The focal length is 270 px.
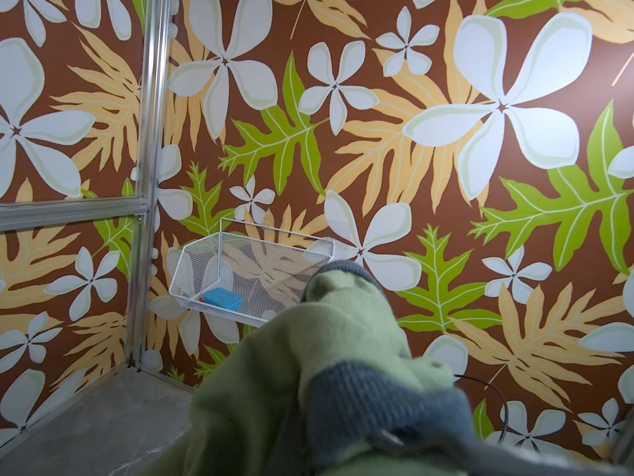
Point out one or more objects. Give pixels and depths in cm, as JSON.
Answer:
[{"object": "cloth", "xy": [326, 371], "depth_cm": 8.0}]

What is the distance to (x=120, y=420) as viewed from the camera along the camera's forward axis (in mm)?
536

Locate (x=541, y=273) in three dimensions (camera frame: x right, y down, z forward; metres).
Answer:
(0.384, 0.056, 0.459)

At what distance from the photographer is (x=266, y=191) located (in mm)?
551

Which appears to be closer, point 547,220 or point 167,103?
point 547,220

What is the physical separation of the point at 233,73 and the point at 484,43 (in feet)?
1.453

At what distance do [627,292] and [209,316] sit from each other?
802 millimetres

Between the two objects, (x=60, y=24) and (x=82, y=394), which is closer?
(x=60, y=24)

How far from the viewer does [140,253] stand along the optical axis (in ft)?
2.074

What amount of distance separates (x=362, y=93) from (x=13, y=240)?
607 millimetres

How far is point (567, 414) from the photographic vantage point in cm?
49.5

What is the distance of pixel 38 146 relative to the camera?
406mm

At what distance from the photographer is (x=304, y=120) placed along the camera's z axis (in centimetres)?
50.6

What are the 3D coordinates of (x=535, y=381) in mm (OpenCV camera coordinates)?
(403, 247, 496)

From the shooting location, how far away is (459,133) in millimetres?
447

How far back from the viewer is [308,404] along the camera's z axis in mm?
76

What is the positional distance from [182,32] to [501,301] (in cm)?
78.8

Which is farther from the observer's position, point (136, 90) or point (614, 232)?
point (136, 90)
